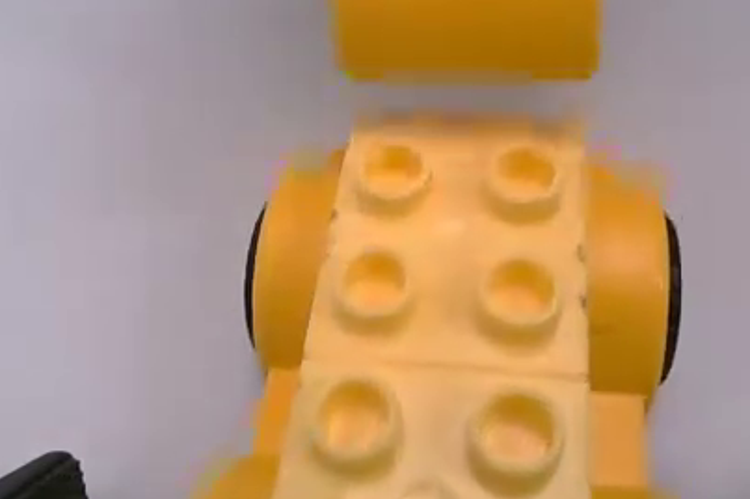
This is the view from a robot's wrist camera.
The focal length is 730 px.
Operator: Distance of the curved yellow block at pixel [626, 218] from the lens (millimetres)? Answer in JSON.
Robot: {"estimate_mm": 98}
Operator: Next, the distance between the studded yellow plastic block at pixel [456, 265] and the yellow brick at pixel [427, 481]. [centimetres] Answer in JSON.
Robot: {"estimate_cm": 2.5}
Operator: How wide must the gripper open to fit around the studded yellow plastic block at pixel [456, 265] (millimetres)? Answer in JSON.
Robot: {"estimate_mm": 31}
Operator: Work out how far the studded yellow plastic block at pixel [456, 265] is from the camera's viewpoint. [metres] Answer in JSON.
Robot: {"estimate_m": 0.087}
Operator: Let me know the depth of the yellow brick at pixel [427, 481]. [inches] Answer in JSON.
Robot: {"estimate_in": 2.9}
